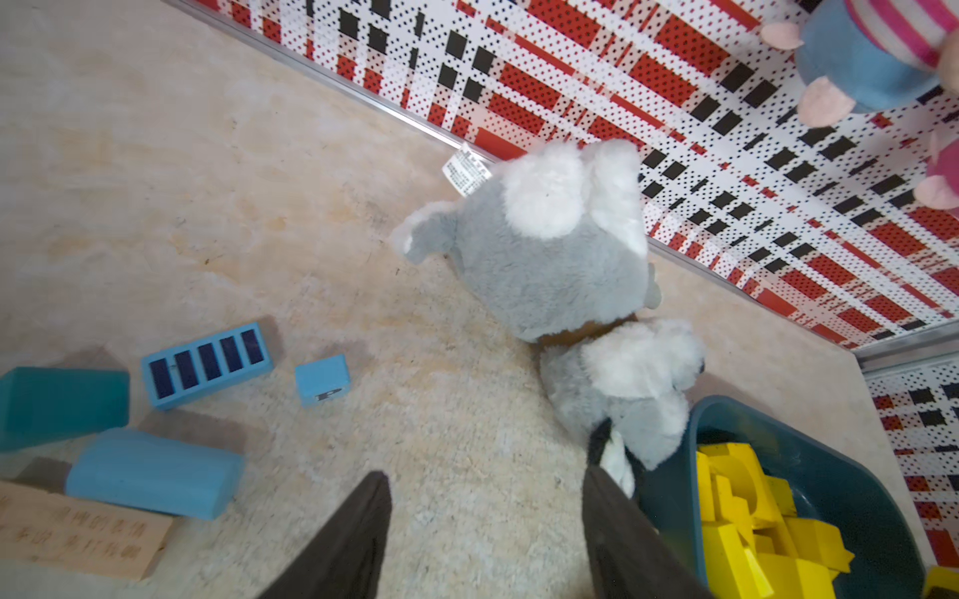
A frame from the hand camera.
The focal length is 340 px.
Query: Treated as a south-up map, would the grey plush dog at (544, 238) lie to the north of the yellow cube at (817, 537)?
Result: no
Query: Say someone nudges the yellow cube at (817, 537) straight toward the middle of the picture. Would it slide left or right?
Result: left
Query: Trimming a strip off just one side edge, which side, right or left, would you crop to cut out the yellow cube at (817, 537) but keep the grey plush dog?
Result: right
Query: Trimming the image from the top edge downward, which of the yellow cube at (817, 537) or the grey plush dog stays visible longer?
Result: the yellow cube
